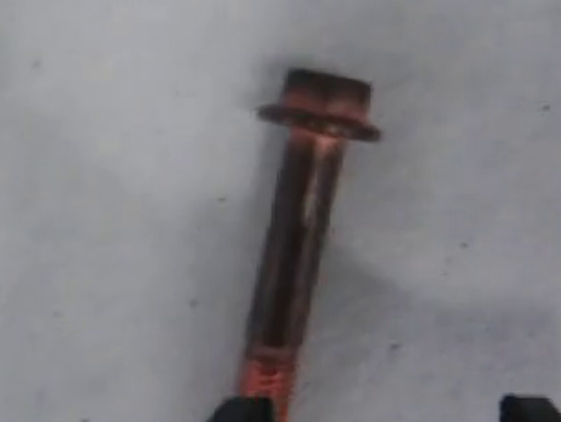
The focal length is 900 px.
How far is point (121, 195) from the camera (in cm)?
15.5
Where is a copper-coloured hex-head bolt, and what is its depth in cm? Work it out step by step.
Position in the image: (321, 109)
Opposite edges: (238, 382), (334, 75)
Size in pixels = √((334 - 238)² + (382 - 75)²) = 322 px
Actual size ≈ 5.4 cm
Distance from the camera = focal length × actual size / size in pixels = 900 × 5.4 / 322 = 15.1 cm
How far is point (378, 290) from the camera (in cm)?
16.0
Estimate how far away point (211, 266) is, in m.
0.157
